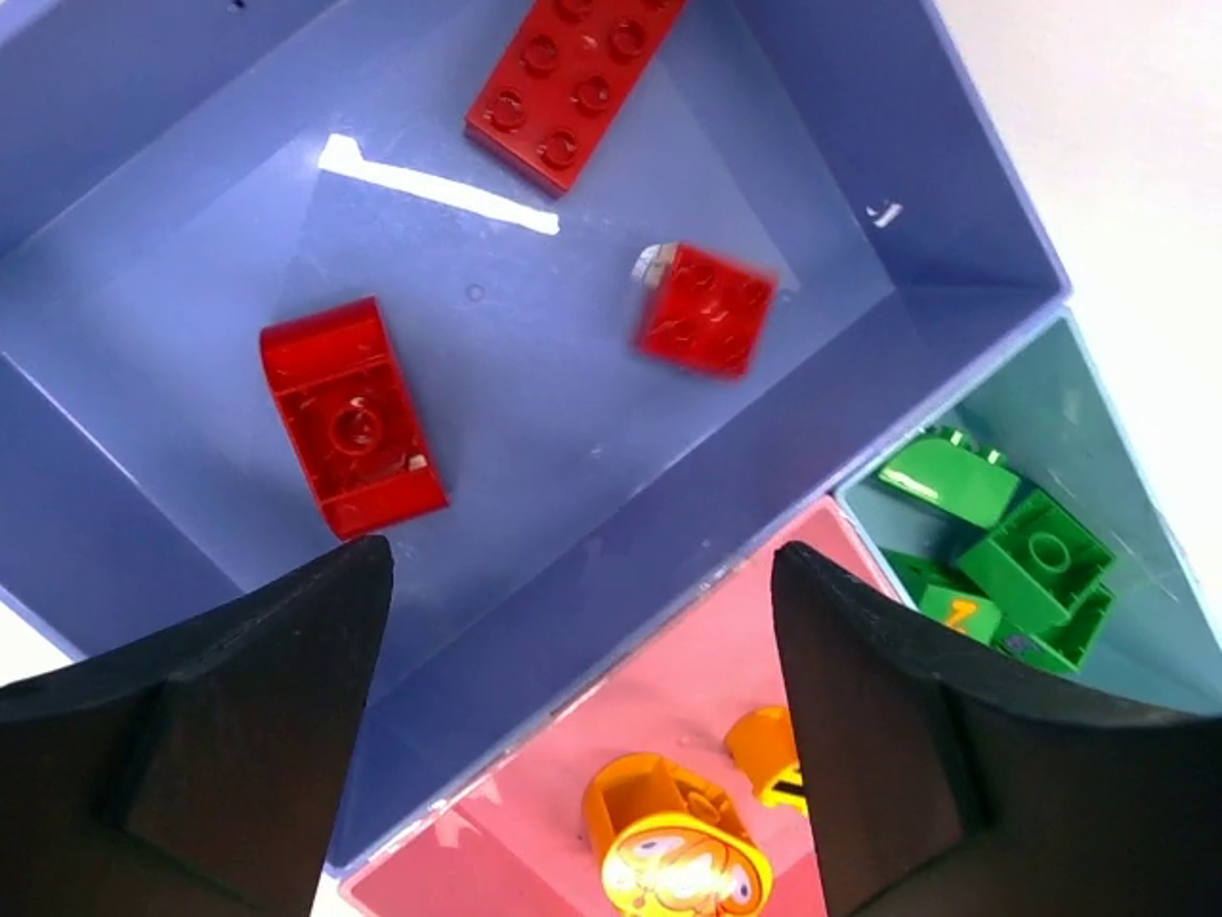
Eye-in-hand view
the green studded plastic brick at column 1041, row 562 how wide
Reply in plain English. From the image, the width of the green studded plastic brick at column 1041, row 562 is estimated at 3.4 cm.
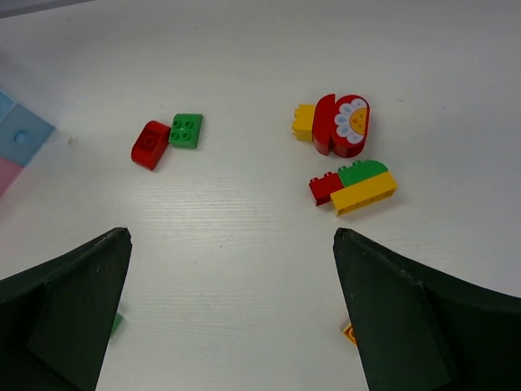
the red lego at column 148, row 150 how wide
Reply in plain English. From the image, the width of the red lego at column 148, row 150 is estimated at 3.7 cm.
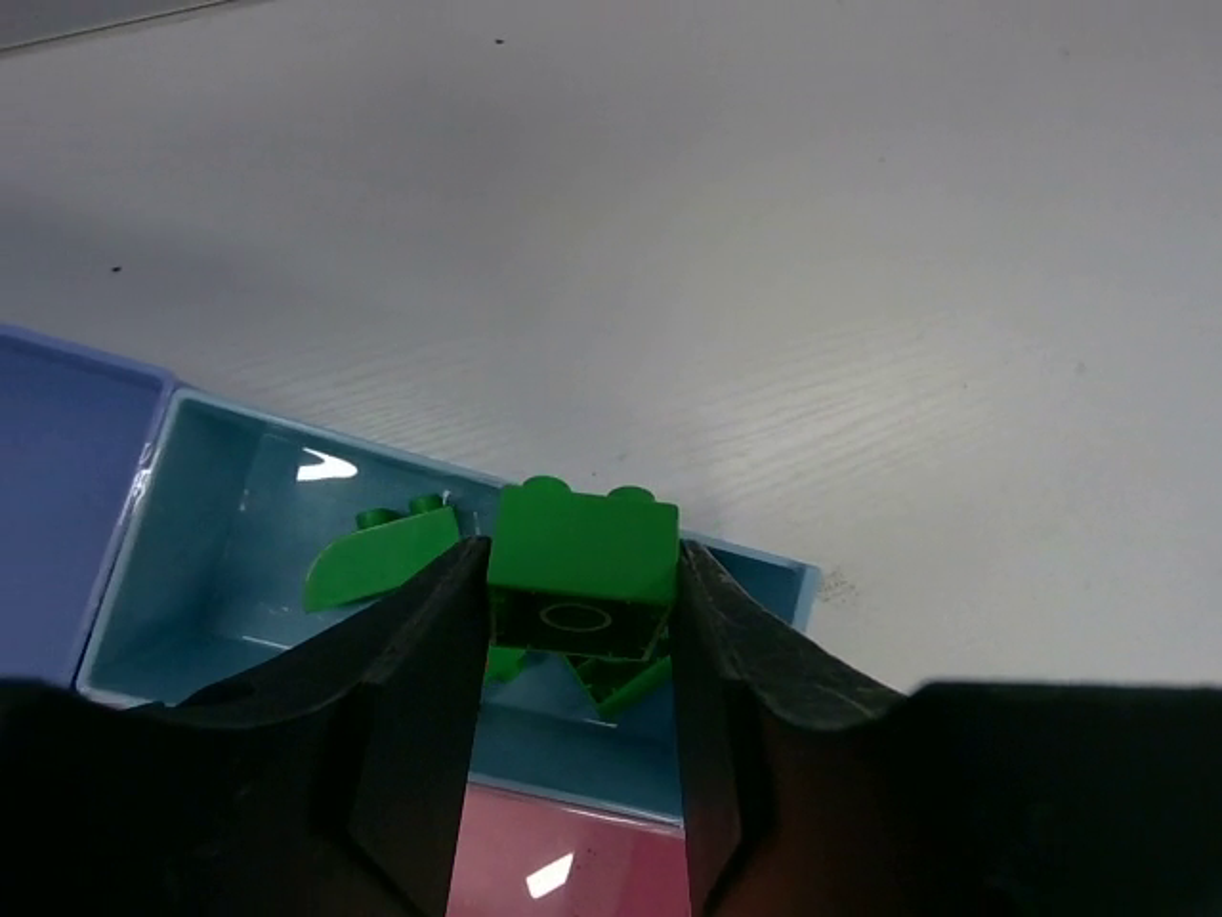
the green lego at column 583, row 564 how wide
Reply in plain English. From the image, the width of the green lego at column 583, row 564 is estimated at 3.1 cm.
